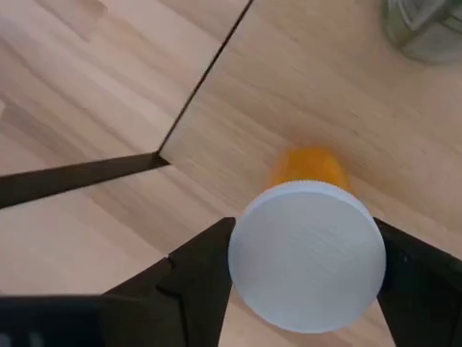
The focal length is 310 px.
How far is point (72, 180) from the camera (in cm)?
10.3
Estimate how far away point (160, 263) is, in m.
0.07
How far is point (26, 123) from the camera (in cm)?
22.4
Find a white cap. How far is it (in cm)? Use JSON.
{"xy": [308, 256], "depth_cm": 8.7}
